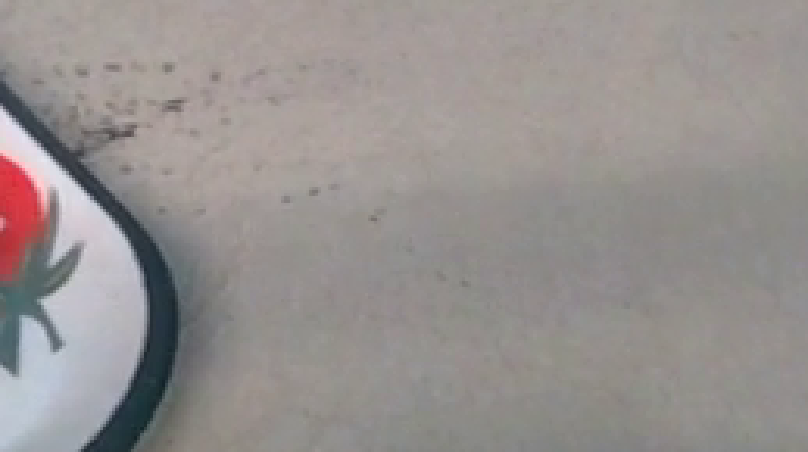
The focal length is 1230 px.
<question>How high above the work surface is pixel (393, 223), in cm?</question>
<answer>0.0 cm.</answer>
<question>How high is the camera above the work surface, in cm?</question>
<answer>19.7 cm.</answer>
